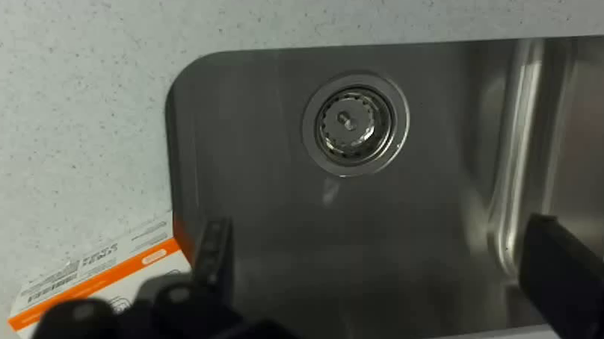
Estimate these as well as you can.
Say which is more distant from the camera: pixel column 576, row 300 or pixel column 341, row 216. pixel column 341, row 216
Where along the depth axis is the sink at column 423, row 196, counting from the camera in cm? 43.9
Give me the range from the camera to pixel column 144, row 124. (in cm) 36.9
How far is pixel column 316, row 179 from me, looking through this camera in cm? 41.4
